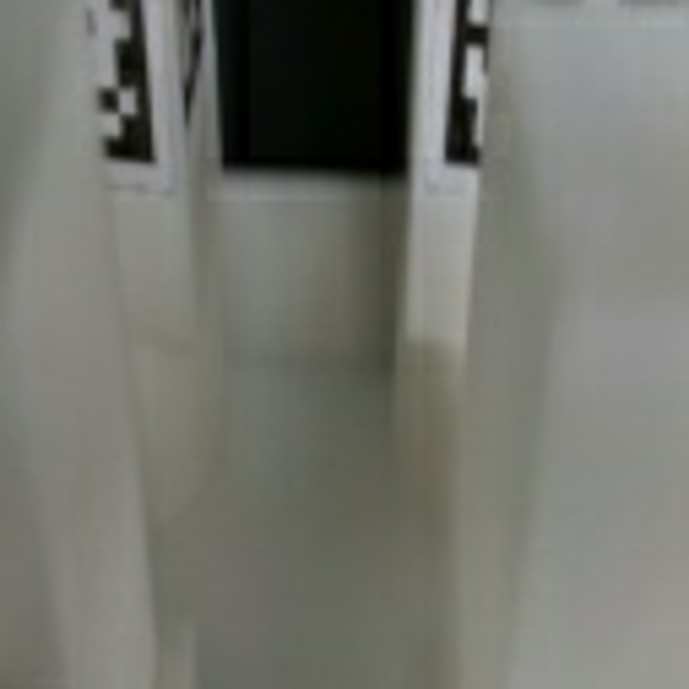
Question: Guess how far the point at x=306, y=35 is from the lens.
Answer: 177 millimeters

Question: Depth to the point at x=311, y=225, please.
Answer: 168 millimeters

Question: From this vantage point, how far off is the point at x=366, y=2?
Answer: 176 millimeters

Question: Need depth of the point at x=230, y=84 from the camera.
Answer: 179 millimeters

